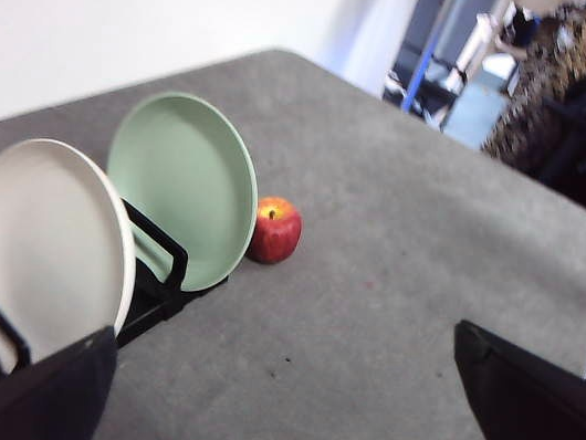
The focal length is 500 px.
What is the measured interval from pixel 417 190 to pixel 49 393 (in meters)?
0.759

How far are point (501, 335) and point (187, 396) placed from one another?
379 mm

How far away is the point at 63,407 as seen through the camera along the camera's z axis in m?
0.101

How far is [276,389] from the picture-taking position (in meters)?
0.480

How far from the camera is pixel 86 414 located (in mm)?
110

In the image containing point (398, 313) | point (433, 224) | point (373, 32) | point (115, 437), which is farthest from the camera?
point (373, 32)

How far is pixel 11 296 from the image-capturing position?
1.478 ft

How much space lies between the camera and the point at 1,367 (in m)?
0.418

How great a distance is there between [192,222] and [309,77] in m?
0.611

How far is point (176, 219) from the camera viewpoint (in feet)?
1.779

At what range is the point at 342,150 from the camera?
2.798 feet

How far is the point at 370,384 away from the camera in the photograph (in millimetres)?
509

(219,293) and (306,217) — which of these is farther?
(306,217)

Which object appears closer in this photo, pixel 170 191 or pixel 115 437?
pixel 115 437

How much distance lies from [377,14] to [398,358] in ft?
3.810

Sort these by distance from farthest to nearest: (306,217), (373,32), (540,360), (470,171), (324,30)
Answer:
(373,32)
(324,30)
(470,171)
(306,217)
(540,360)

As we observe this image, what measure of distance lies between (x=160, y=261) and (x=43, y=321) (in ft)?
0.457

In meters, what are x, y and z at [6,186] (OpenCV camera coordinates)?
(-0.260, -0.030, 0.456)

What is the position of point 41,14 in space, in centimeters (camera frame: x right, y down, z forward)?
(-32.8, -26.8, 66.5)

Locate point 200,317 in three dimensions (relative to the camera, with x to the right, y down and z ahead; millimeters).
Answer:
(-98, 104, 528)

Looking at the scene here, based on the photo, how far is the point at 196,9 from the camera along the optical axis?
885 mm

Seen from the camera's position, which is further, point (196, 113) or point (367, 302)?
point (367, 302)

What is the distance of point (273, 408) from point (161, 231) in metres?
0.205
